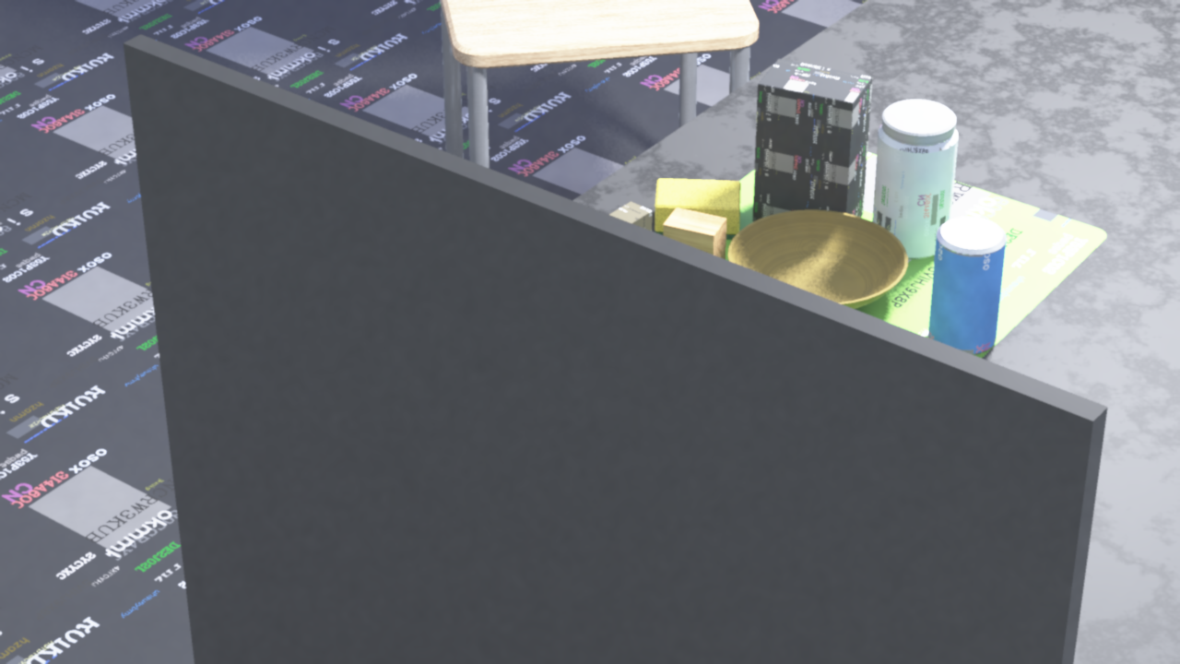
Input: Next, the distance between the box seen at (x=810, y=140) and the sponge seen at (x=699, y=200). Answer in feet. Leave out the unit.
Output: 0.4
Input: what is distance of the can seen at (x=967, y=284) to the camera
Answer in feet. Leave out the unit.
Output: 8.0
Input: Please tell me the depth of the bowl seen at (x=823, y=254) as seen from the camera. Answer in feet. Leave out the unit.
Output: 8.7
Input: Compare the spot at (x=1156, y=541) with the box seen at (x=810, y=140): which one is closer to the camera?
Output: spot at (x=1156, y=541)
